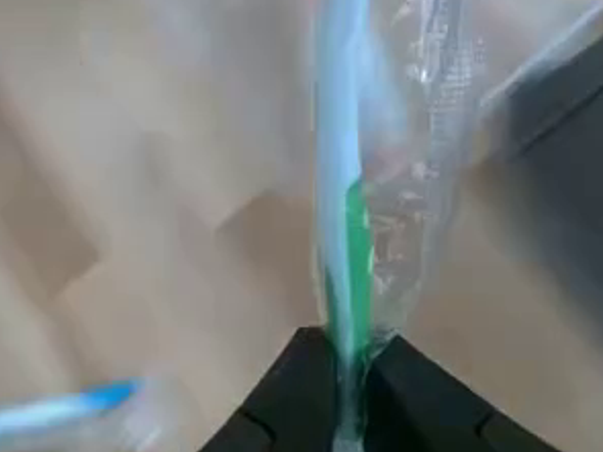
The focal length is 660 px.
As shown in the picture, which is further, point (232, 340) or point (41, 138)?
point (41, 138)

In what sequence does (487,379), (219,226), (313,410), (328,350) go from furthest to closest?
(219,226)
(487,379)
(328,350)
(313,410)

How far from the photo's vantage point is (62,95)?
0.966 ft

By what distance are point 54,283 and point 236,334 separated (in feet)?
0.27

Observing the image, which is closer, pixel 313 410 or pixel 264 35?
pixel 313 410

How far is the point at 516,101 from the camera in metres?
0.27

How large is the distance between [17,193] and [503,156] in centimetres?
20.8

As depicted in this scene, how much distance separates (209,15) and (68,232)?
0.373 feet

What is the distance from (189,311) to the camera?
0.27 metres

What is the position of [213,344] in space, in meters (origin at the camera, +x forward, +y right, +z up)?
(0.267, -0.036, -0.048)

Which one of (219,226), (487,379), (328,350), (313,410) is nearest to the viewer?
(313,410)

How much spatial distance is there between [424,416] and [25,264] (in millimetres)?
248

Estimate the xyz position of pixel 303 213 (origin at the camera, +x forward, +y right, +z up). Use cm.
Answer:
(27.2, 0.1, 0.5)

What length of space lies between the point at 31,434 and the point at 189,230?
0.11 meters

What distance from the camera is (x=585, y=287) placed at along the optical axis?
0.26 m

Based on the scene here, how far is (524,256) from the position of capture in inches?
10.22

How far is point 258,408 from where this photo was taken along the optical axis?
7.4 cm

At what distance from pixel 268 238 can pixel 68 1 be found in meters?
0.15

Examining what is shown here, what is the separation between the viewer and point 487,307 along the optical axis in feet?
0.85

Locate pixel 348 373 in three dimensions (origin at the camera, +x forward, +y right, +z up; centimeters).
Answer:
(9.2, 0.7, -2.1)

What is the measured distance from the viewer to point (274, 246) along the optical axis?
0.27 meters

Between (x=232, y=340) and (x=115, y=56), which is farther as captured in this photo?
(x=115, y=56)

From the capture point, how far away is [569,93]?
0.27m
